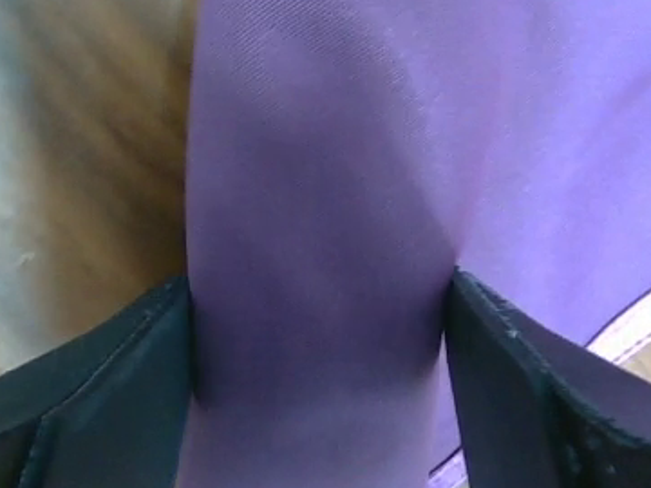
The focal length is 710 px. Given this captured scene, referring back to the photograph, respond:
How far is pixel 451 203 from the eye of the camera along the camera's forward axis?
0.14 meters

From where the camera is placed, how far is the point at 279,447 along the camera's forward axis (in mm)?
151

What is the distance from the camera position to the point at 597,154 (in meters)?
0.16

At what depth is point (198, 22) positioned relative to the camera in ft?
0.42

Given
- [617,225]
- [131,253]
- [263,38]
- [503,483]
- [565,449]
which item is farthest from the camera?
[617,225]

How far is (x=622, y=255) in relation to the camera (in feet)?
0.57

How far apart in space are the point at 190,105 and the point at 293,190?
0.03 metres

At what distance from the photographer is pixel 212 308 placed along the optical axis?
0.458 ft

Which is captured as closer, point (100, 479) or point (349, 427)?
point (100, 479)

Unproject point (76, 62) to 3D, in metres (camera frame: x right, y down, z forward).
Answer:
(-0.045, -0.033, 0.128)

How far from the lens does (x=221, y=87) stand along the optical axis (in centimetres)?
12.9

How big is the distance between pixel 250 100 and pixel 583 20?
71 millimetres

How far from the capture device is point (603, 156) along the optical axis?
158mm

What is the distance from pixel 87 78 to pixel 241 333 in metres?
0.06

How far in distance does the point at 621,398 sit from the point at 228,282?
0.08m

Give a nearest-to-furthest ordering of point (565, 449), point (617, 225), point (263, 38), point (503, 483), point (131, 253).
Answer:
point (565, 449), point (503, 483), point (263, 38), point (131, 253), point (617, 225)

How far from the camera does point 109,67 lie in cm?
12.9

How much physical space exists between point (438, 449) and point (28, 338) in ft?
0.34

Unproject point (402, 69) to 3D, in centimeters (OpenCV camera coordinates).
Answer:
(1.4, -3.2, 12.9)

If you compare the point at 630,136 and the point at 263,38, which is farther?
the point at 630,136

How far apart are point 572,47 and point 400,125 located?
0.04 metres

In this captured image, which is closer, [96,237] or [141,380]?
[141,380]

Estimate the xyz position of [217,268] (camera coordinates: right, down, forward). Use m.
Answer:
(-0.021, 0.005, 0.138)
